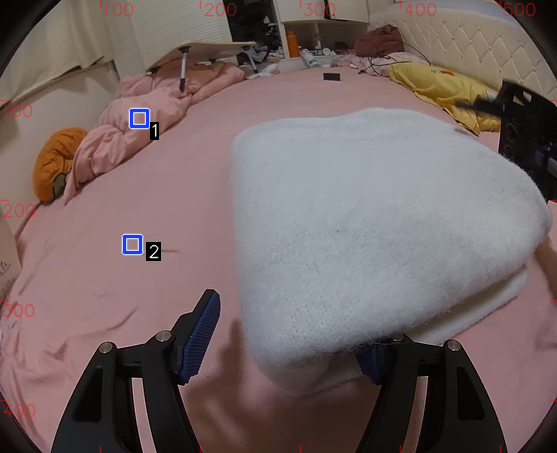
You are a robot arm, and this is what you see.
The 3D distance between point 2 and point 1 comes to 17.6 inches.
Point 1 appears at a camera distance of 17.0 inches.
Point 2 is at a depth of 8.4 inches.
